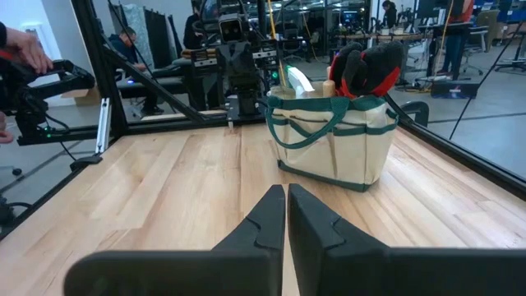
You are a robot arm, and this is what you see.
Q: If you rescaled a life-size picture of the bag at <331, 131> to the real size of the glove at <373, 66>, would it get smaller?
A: Yes.
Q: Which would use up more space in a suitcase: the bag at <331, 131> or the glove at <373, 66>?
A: The bag.
